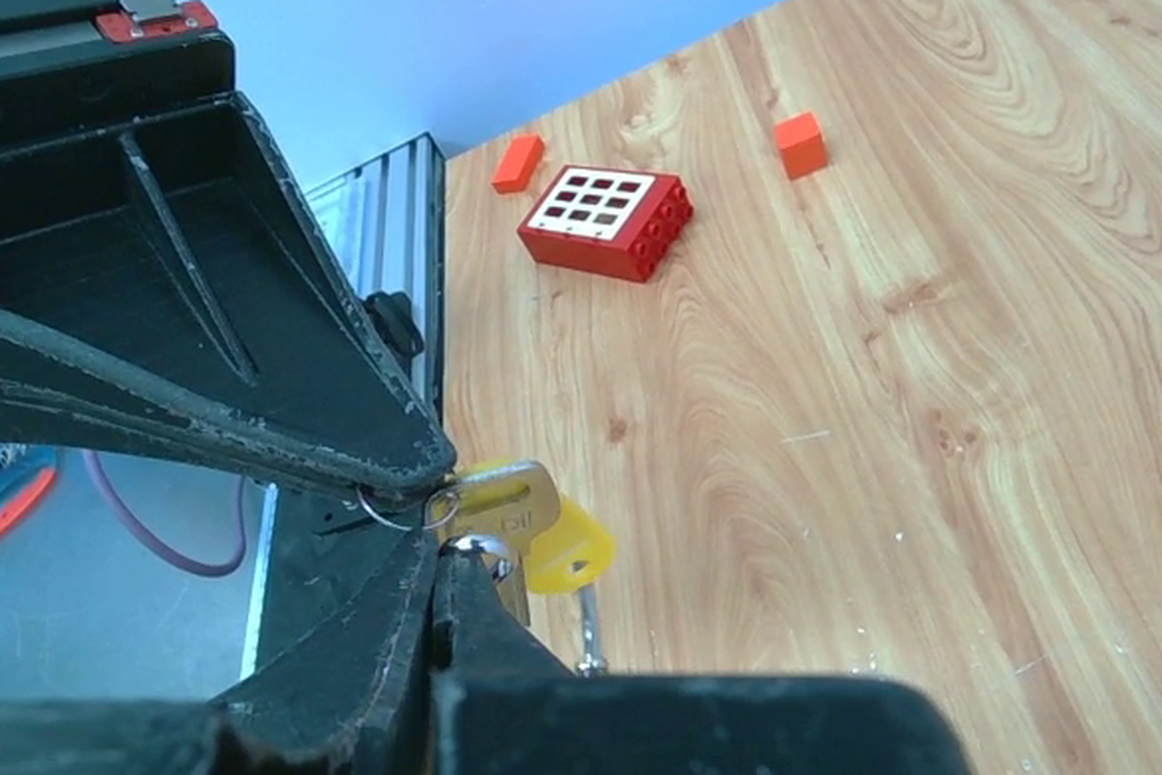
how wide would u say the red block at column 608, row 217 is
A rough figure will do.
10 cm.
